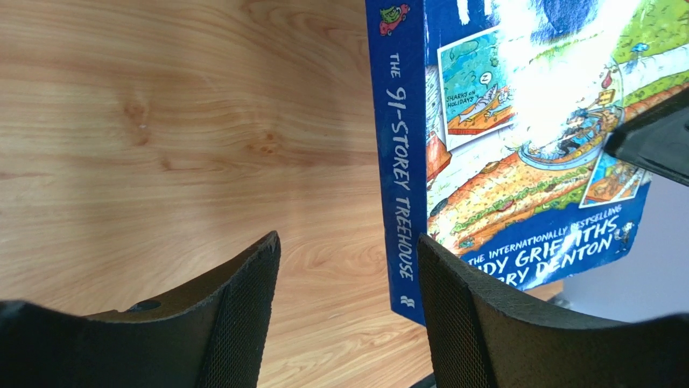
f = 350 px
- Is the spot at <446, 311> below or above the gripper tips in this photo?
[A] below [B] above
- [A] below
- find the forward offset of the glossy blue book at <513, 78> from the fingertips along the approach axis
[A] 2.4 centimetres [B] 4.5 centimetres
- [B] 4.5 centimetres
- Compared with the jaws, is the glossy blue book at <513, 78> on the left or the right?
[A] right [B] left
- [A] right
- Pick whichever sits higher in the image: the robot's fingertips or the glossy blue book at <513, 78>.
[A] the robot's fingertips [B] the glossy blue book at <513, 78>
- [B] the glossy blue book at <513, 78>
